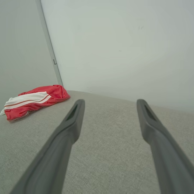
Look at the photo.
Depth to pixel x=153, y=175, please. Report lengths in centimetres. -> around 20.5 cm
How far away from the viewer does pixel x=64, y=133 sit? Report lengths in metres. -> around 0.080 m
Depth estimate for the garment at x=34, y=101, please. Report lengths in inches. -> around 19.1 in
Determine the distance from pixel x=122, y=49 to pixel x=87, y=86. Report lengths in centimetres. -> around 37.2 cm
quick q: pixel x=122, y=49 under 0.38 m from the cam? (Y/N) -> N
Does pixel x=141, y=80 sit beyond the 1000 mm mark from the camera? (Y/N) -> N
